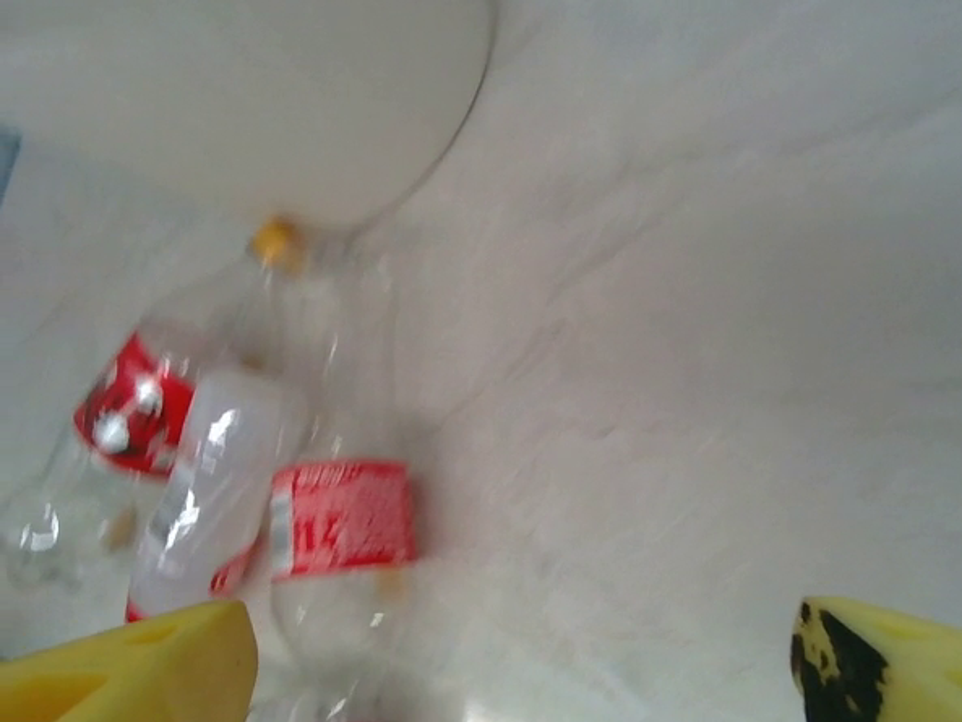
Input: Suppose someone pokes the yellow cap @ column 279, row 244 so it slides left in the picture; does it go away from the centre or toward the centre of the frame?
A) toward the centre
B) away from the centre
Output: B)
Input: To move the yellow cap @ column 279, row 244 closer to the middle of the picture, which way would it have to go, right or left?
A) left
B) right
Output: B)
